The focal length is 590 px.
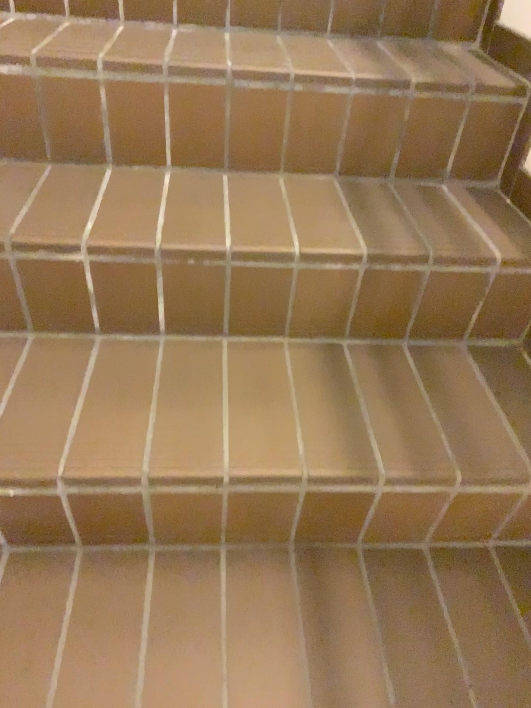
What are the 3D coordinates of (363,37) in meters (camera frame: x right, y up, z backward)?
(0.21, 0.67, -1.25)

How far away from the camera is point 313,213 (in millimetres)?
1002

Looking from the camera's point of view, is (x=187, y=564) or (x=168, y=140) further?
(x=168, y=140)

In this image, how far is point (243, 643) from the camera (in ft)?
2.60

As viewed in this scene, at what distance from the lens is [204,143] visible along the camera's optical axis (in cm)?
106

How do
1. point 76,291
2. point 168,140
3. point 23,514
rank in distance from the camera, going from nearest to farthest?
point 23,514
point 76,291
point 168,140

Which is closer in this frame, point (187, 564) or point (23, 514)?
point (23, 514)

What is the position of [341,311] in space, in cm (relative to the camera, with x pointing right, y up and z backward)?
(13, 7, -98)

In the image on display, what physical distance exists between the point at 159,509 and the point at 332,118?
716mm

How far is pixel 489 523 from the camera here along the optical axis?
89cm

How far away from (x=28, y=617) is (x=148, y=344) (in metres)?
0.43

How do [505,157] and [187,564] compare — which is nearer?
[187,564]

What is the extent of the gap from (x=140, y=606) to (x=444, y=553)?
1.51 feet

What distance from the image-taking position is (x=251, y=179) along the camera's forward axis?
1.09 metres

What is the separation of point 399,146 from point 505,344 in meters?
0.41

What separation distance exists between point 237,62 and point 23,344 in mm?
638

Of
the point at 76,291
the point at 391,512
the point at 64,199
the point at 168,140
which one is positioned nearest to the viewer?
the point at 391,512

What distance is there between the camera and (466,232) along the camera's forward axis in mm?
999

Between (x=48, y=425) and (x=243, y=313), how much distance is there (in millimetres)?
345

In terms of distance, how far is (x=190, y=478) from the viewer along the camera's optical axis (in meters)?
0.77

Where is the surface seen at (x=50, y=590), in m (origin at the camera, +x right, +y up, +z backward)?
(-0.30, -0.33, -0.83)

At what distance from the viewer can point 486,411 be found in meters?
0.91

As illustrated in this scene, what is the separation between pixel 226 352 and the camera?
98 centimetres
